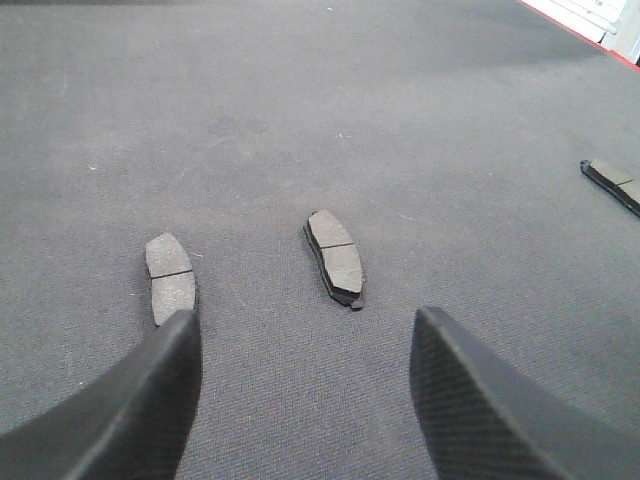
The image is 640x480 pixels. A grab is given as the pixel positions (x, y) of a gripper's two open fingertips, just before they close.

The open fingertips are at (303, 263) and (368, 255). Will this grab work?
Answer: Yes

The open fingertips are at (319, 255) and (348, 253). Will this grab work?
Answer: No

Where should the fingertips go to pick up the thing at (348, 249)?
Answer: [[305, 260], [363, 252]]

